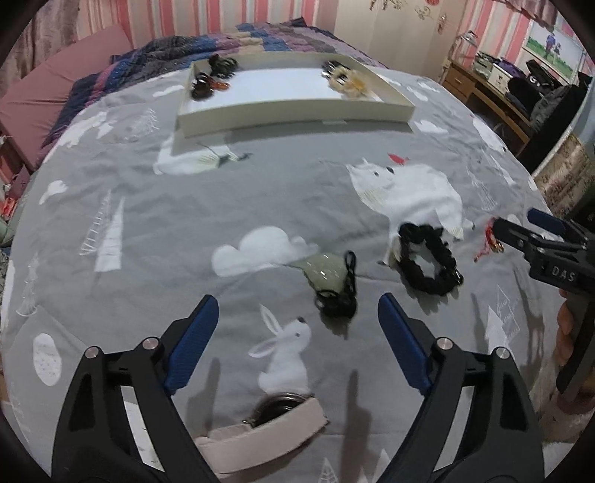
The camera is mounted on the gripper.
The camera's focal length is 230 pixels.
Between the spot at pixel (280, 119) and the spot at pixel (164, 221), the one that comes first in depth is the spot at pixel (164, 221).
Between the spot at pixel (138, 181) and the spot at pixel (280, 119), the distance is 18.0 cm.
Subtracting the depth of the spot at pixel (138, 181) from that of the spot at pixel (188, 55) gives 81.2 cm.
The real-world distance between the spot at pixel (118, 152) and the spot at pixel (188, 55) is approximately 140.2 cm.
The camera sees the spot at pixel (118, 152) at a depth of 21.9 cm.
